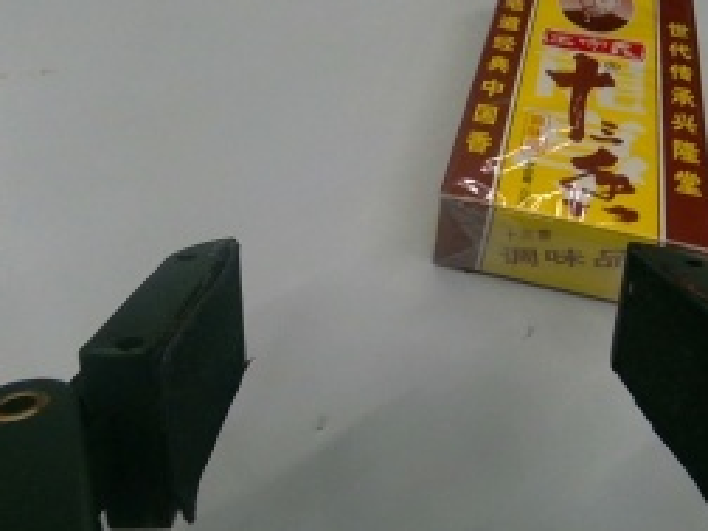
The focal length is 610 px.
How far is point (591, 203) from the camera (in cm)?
13.2
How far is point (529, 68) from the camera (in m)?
0.162
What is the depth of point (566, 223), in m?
0.130
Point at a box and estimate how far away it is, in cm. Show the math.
Location: (580, 164)
Edge pixels: (463, 113), (705, 145)
Apparent size = √((705 − 463)² + (145 − 113)²) = 244 px
Actual size ≈ 5.8 cm
Distance = focal length × actual size ÷ apparent size = 610 × 5.8 ÷ 244 = 14.5 cm
